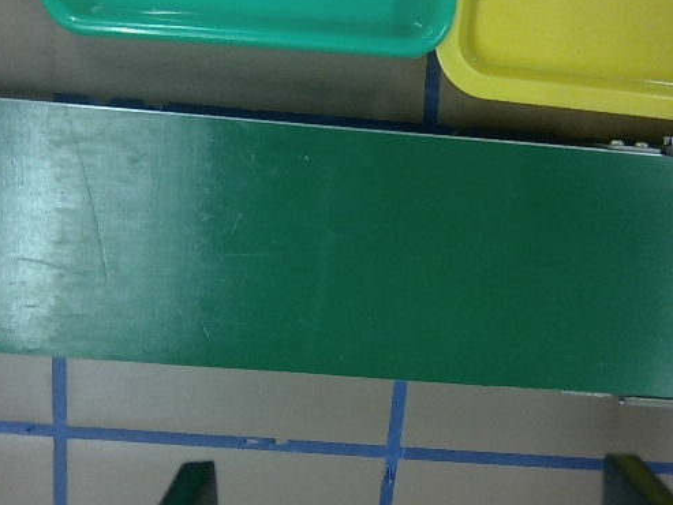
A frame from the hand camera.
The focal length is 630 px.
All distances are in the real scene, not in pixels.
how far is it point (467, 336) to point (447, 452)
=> ~13.7 centimeters
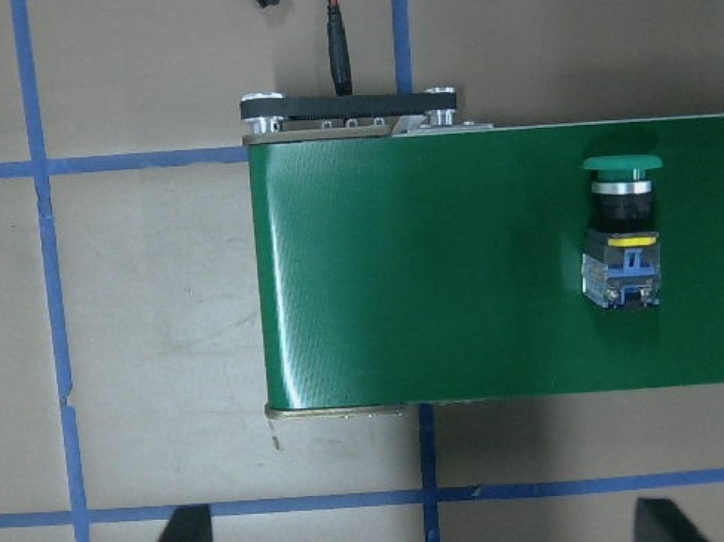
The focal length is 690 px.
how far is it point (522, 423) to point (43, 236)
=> ~34.0 centimeters
